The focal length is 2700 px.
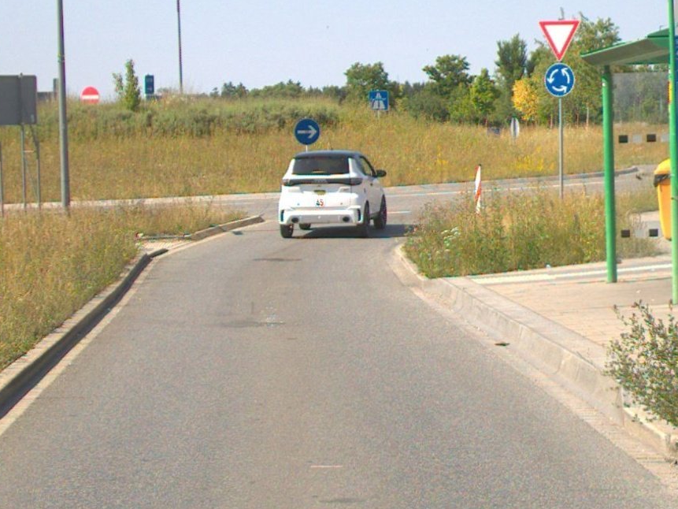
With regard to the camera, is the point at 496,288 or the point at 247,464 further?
the point at 496,288

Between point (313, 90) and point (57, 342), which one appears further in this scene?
point (313, 90)

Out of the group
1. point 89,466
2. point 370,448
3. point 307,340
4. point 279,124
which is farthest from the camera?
point 279,124

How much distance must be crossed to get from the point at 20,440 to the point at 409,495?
3620 mm

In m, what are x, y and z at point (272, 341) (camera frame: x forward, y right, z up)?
(23.91, -0.59, -0.76)

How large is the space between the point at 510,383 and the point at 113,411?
10.7ft

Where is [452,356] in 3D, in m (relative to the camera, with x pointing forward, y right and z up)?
(21.57, 0.91, -0.81)

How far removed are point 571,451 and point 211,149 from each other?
158 ft

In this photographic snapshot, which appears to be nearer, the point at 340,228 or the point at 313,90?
the point at 340,228

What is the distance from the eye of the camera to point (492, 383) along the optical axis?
1907 cm

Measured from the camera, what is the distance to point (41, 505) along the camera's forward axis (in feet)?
40.4

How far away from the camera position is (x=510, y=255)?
3383 cm

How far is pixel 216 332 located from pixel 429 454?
10995 mm

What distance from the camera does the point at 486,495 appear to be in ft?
41.6

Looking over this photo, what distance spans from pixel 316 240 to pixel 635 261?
16.8m

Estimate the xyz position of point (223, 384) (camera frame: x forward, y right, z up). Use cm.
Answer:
(1919, -82, -92)

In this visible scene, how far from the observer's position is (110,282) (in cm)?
2972

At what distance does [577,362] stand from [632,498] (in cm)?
776

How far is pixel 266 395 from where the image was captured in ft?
60.0

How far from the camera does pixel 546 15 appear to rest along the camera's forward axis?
47868mm

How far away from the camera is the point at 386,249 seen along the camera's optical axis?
42.4 metres

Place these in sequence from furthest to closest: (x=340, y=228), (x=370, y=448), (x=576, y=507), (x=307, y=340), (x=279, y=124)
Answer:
(x=279, y=124)
(x=340, y=228)
(x=307, y=340)
(x=370, y=448)
(x=576, y=507)

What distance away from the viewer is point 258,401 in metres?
17.7
